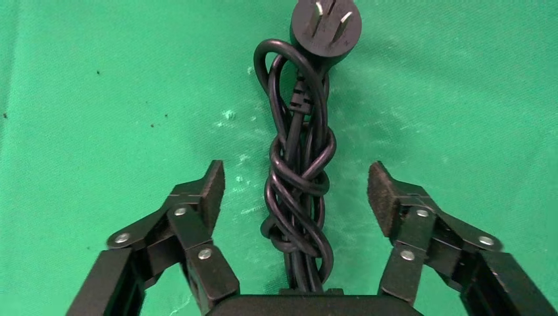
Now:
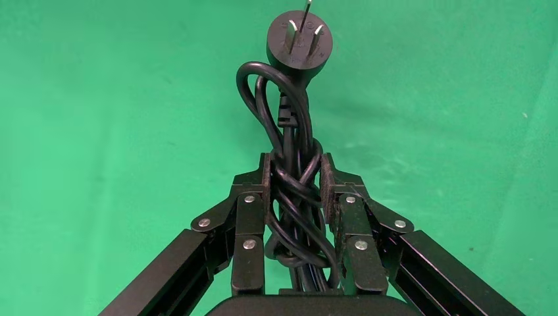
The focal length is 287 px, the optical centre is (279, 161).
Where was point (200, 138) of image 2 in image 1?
[128, 63]
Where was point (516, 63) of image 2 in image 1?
out of view
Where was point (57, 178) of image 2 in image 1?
out of view
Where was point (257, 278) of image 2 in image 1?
on the gripper
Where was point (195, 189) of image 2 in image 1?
[122, 132]
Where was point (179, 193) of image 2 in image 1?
[100, 136]
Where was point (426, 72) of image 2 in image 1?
out of view
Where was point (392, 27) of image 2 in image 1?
out of view
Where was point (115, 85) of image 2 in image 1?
out of view
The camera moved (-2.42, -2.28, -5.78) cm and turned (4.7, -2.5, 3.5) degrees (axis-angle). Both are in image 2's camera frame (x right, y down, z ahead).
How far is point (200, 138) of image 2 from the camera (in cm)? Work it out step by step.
Match in image 1: (128, 63)
Lens distortion: small
Without the rotation = (128, 63) rotated by (-4.7, 2.5, -3.5) degrees = (142, 99)
Disparity in x = 142 - 200 = -58 px
Pixels from centre = 142 - 279 = -137 px
Depth = (focal length * move right - pixels from centre * move ahead) / disparity = (287 * (-2.42) - (-137) * (-5.78)) / (-58) = (-694.54 - 791.86) / (-58) = -1486.4 / (-58) = 25.6 cm
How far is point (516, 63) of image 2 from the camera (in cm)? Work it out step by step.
Match in image 1: out of view, so can't triangulate
Depth: about 24.5 cm
